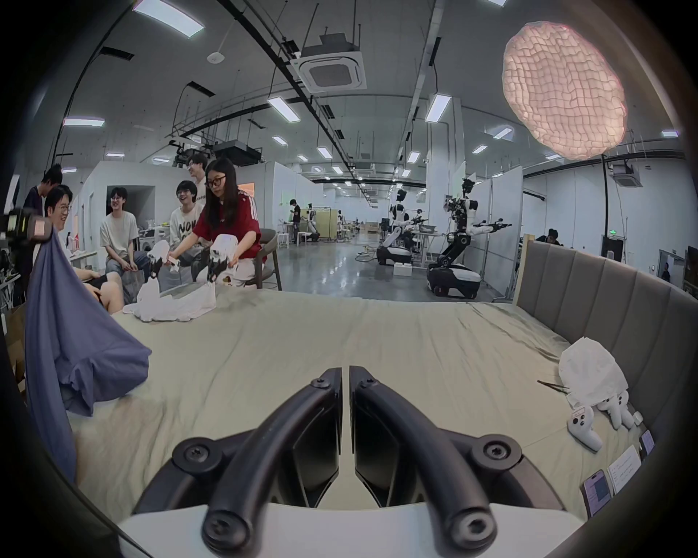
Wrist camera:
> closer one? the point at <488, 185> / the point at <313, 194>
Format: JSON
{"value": "point at <488, 185>"}
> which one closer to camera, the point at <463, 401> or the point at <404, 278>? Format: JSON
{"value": "point at <463, 401>"}
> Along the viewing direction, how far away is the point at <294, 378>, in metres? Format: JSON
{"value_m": 0.44}
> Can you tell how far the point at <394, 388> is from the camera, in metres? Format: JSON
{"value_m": 0.42}
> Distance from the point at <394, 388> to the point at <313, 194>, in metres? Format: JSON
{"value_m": 7.92}
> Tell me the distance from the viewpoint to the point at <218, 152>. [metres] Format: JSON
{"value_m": 5.03}
